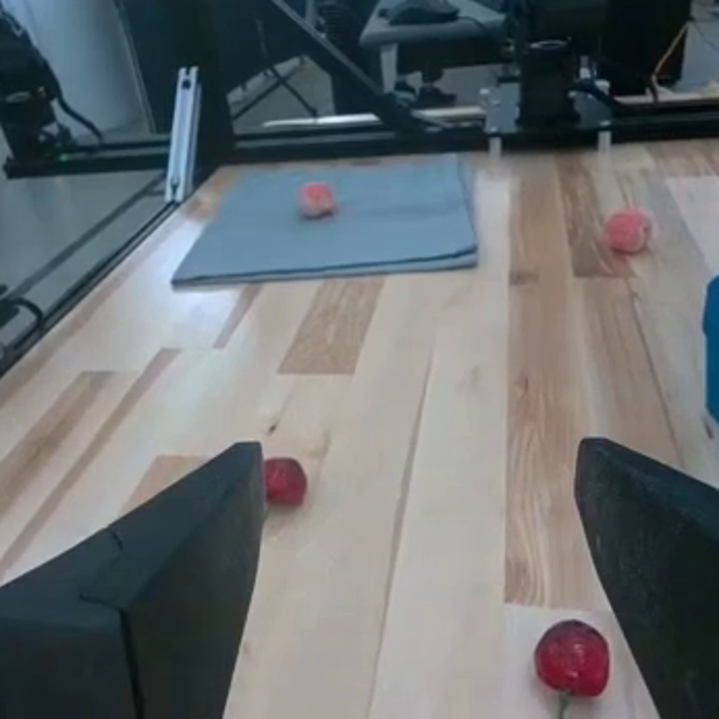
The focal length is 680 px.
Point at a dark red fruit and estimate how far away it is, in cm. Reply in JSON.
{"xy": [570, 649], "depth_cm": 21.5}
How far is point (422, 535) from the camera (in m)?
0.283
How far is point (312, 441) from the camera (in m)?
0.343
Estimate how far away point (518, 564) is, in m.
0.266
